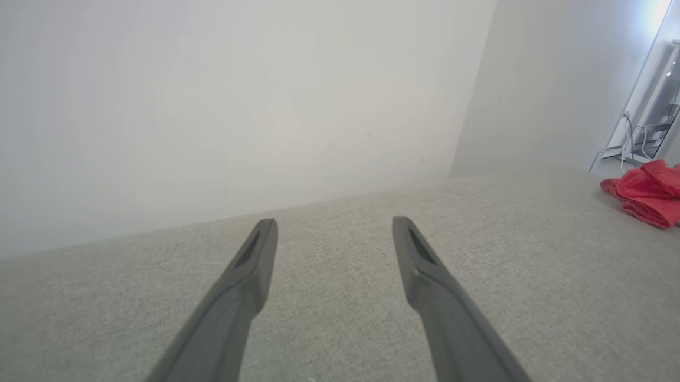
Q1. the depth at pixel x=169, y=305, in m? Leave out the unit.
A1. 0.18

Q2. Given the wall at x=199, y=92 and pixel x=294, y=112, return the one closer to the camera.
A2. wall at x=199, y=92

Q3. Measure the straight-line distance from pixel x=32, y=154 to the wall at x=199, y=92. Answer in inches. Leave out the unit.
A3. 8

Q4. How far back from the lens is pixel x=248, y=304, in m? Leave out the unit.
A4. 0.08

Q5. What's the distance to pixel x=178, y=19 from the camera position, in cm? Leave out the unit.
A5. 33

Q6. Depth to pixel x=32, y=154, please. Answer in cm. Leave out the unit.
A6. 33

